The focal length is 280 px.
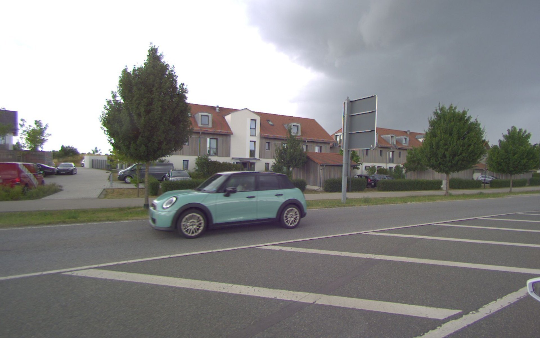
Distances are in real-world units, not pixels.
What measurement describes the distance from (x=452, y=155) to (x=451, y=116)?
3972mm

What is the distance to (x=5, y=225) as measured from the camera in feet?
22.0

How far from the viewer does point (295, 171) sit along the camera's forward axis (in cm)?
3016

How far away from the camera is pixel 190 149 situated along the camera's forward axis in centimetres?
3430

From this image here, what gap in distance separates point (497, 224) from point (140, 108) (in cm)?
1246

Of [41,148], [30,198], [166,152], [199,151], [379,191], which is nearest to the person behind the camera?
[166,152]

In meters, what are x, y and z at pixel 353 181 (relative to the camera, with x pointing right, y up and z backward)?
(7.78, -0.98, -26.42)

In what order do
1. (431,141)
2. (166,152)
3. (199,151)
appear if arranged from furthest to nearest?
1. (199,151)
2. (431,141)
3. (166,152)

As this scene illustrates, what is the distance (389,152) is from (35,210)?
176 feet

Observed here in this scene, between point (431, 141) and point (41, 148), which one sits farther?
point (41, 148)

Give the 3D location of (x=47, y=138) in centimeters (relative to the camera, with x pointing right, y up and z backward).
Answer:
(-3256, 458, -4021)

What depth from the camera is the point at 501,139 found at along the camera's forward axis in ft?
97.6

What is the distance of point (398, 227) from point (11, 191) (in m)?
18.6

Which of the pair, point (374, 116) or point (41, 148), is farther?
point (41, 148)

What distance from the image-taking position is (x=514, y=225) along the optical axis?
809 cm

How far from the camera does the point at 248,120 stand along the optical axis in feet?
125

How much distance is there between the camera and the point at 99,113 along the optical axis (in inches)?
441

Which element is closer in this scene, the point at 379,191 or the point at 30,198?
the point at 30,198

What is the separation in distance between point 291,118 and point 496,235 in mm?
40837

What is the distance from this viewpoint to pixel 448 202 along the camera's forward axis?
13579 millimetres

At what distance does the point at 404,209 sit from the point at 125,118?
11.4m

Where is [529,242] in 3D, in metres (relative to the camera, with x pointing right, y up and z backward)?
(5.61, -1.51, -6.04)

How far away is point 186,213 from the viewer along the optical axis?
256 inches
